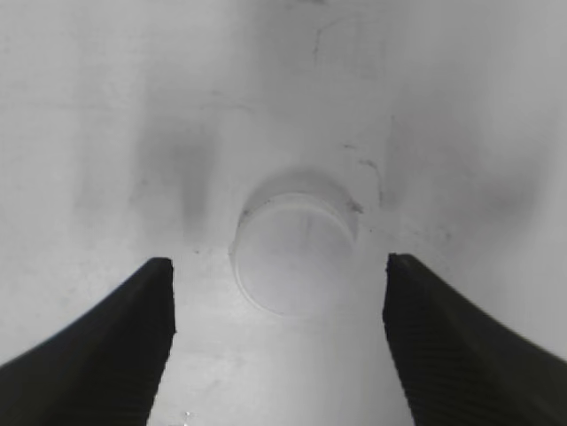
- How big is the depth gap between point <249, 121> and point <50, 388>?
- 2.5 inches more distance.
- How big is the depth gap between point <61, 186> and point <514, 365>?
- 2.5 inches more distance.
- How big is the depth gap between point <376, 367> and point <453, 371>?
- 2.8 inches more distance.
- Depth reading at the cap near <294, 254>?
- The cap near <294, 254> sits about 5.5 inches away.
- Please estimate how far the cap near <294, 254> lies from point <115, 32>.
- My estimate is 3.3 inches.
- What's the distance from my viewpoint to point <115, 32>?
- Estimated at 4.8 inches.
- How far off is point <61, 186> from point <249, 121>?
- 2.4 inches or so.
